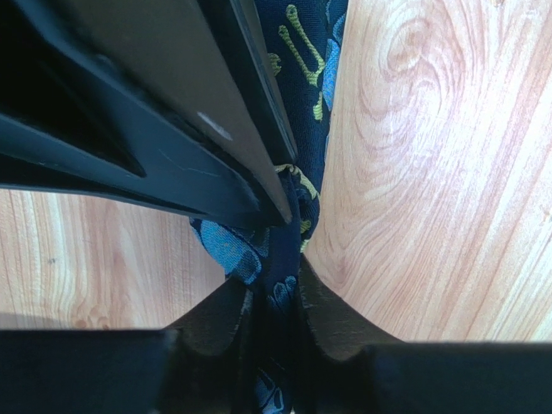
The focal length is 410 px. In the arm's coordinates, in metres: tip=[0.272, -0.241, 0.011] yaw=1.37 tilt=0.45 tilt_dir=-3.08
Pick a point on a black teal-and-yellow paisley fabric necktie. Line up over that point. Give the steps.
Black teal-and-yellow paisley fabric necktie: at (310, 71)
Going straight down, the gripper lands at: (278, 253)
Offset right in the image ≈ 0.010 m
Offset up in the image ≈ 0.066 m
Image right, in the arm's axes = (cos(yaw), sin(yaw)) = (cos(1.37), sin(1.37)) = (0.199, 0.980)
Image up, in the arm's axes = (-sin(yaw), cos(yaw)) = (-0.980, 0.199)
Move = offset right * image right + offset up * image up = 0.010 * (0.199, 0.980) + 0.066 * (-0.980, 0.199) = (-0.063, 0.023) m
Target = tip + move = (0.272, -0.241) + (-0.063, 0.023) = (0.209, -0.218) m
Distance to move = sqrt((-0.063)^2 + 0.023^2) = 0.067 m
Lined up already (within 0.02 m)? 0.067 >= 0.02, so no
